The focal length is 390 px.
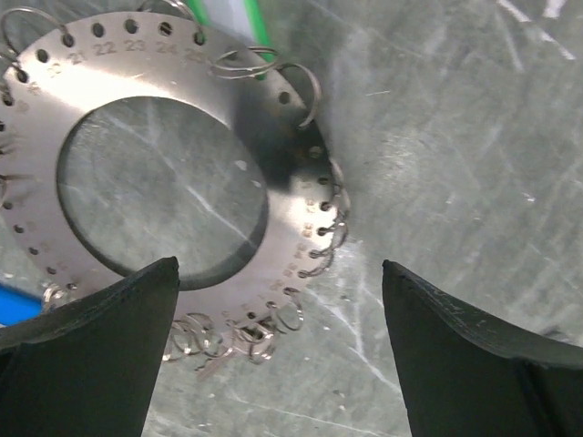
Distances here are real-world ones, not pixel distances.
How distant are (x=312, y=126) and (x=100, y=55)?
3.17 inches

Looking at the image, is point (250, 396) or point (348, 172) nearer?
point (348, 172)

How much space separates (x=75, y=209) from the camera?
16.8cm

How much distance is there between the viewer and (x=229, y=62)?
5.67 inches

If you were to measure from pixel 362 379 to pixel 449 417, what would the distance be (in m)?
0.144

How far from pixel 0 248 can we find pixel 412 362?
0.179 metres

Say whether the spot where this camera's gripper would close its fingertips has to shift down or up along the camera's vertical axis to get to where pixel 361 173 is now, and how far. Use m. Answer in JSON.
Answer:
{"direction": "up", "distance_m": 0.037}

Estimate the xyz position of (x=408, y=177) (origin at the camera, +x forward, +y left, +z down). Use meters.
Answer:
(0.166, -0.049, -0.018)

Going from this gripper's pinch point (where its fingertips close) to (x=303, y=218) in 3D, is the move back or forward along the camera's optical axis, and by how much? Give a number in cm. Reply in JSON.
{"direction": "forward", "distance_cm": 2.1}

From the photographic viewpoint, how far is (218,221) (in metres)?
0.172

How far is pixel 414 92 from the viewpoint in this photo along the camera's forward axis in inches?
5.92

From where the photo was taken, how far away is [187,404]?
0.733 feet

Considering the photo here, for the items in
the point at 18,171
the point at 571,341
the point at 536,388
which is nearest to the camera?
the point at 536,388

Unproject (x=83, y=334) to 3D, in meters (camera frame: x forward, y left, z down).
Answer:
(0.083, 0.044, 0.025)

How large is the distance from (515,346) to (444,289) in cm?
12.7

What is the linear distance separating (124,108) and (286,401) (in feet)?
0.578

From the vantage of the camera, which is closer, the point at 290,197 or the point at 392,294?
the point at 392,294

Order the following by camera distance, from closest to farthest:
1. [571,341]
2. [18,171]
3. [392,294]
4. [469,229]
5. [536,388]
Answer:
[536,388] < [392,294] < [18,171] < [469,229] < [571,341]

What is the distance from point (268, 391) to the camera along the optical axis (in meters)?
0.220

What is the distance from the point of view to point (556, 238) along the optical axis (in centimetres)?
18.2

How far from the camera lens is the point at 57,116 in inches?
5.86

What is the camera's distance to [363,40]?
14.2 cm

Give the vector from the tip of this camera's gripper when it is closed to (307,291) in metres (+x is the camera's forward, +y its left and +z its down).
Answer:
(0.041, -0.012, 0.017)

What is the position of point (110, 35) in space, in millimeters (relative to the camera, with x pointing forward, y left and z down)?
(138, 63, -64)

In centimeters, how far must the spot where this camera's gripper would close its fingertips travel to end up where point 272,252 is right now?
2.7

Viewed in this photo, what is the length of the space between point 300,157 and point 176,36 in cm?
6.3

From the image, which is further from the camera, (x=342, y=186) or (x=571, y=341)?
(x=571, y=341)
